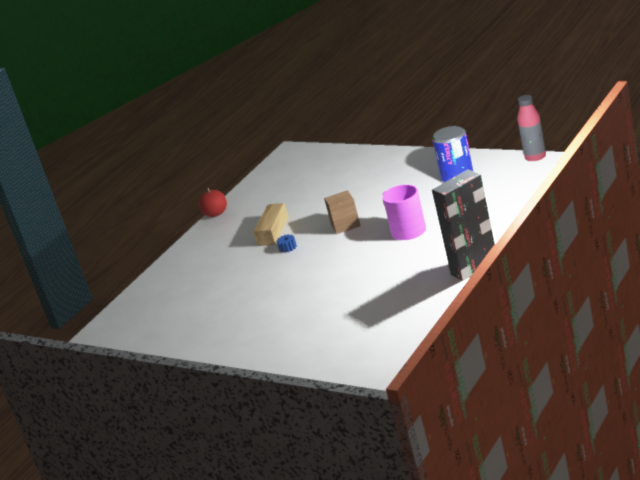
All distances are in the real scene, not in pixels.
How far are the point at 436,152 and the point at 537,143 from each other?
221 millimetres

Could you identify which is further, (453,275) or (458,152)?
(458,152)

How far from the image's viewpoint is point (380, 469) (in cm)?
215.0

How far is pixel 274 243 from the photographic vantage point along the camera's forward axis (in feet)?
9.424

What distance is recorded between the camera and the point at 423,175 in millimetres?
2989

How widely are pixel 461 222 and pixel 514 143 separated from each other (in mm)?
2428

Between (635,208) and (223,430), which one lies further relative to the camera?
(635,208)

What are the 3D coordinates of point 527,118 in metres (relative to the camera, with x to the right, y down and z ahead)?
(0.448, -0.262, 2.871)

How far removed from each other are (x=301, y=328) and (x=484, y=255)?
15.03 inches

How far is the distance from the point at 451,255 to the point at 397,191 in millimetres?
271

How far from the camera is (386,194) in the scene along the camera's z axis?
2.765 m

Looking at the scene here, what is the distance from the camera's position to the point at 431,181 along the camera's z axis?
2954mm

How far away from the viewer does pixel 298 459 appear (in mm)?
2244

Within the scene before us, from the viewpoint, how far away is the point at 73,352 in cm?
240.7

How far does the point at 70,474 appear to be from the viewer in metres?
2.641

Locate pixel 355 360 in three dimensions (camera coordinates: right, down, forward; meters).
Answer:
(0.065, 0.220, 2.424)

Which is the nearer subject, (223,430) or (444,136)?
(223,430)

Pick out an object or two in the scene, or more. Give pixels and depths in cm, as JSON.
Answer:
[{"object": "block", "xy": [271, 224], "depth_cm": 287.5}, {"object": "gear", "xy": [286, 243], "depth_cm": 282.0}]
